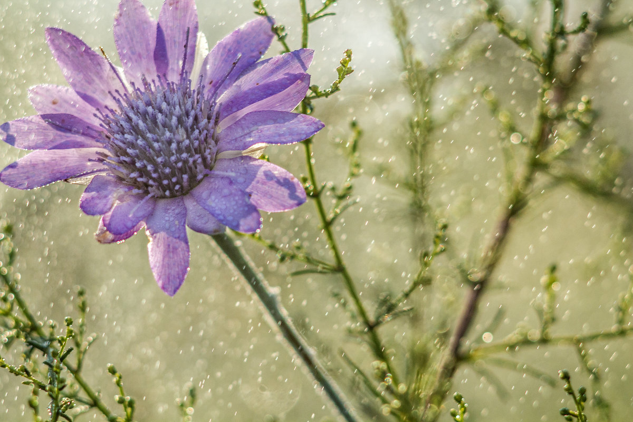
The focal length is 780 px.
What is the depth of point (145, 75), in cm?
10.5
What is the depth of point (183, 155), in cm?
9.9
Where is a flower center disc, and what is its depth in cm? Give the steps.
Location: (161, 138)
Edge pixels: (151, 193), (171, 82)
Size in the image = √((171 − 151)² + (193 − 82)²) = 113 px
Physical size ≈ 1.5 cm
Distance from the camera = focal length × physical size / size in the image = 780 × 1.5 / 113 = 10.4 cm
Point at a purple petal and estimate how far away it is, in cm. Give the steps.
Location: (267, 130)
Edge pixels: (219, 137), (322, 122)
Size in the image = √((322 − 219)² + (137 − 122)²) = 104 px
Physical size ≈ 1.2 cm
Distance from the camera = focal length × physical size / size in the image = 780 × 1.2 / 104 = 9.0 cm
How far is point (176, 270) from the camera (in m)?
0.087
